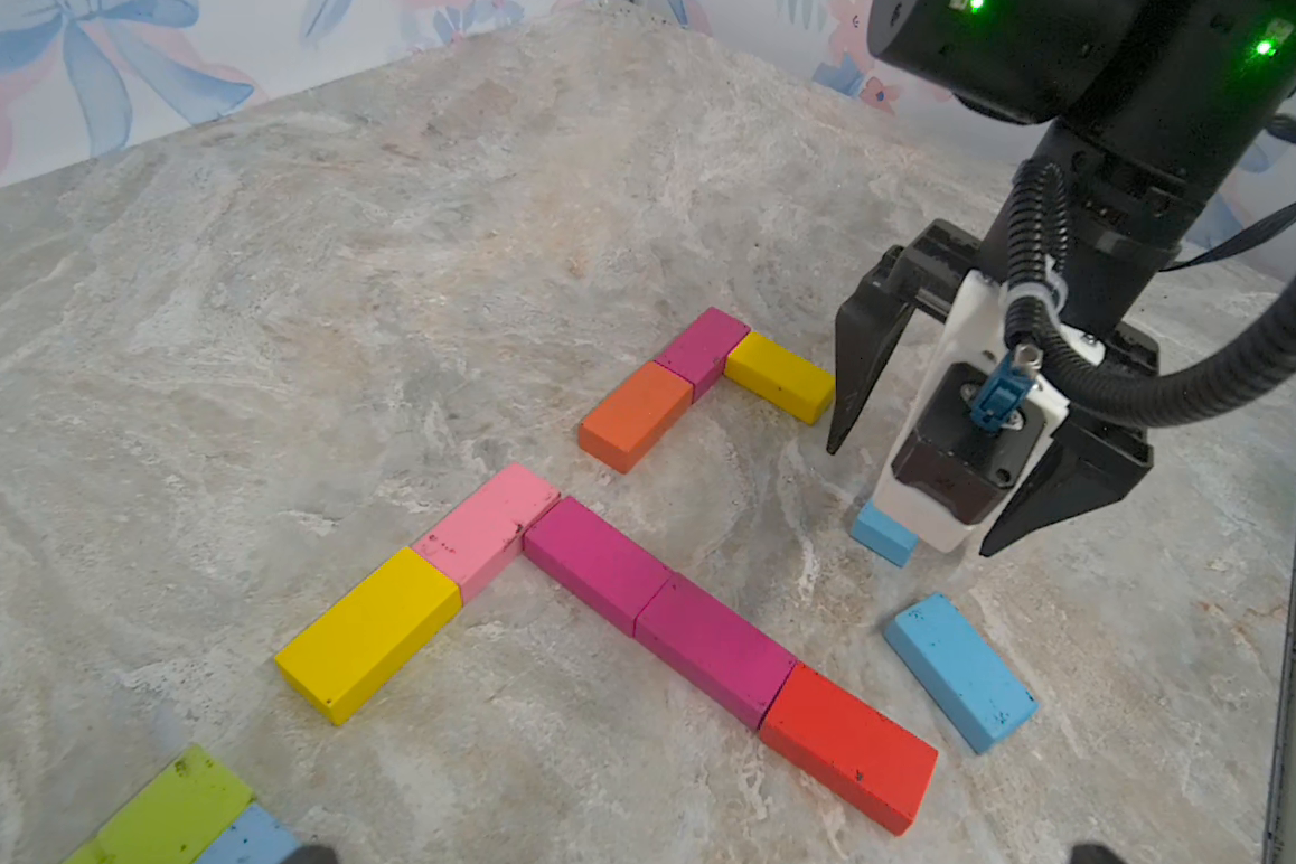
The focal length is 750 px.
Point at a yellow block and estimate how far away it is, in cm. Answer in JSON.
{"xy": [780, 377], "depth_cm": 40.7}
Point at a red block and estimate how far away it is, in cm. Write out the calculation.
Position in the image: (851, 747)
Opposite edges: (827, 786), (876, 711)
Apparent span = √((876 − 827)² + (786 − 711)²) = 90 px
Physical span ≈ 3.2 cm
Distance = focal length × physical span / apparent span = 750 × 3.2 / 90 = 26.7 cm
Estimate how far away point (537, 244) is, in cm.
47.8
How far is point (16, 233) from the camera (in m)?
0.416
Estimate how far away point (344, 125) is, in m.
0.536
